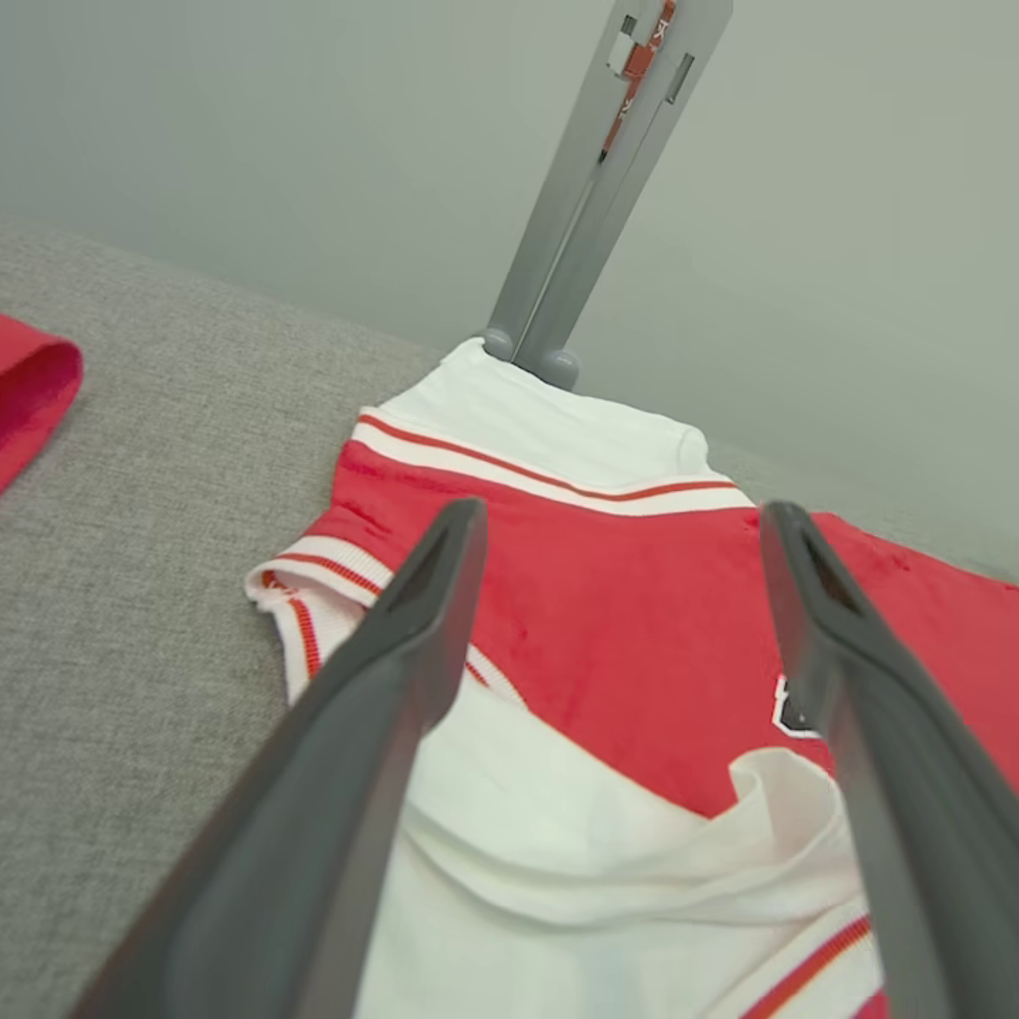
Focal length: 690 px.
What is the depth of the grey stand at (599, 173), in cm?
54.0
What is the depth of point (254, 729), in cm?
14.2
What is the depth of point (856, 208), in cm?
58.6
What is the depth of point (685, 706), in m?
0.195
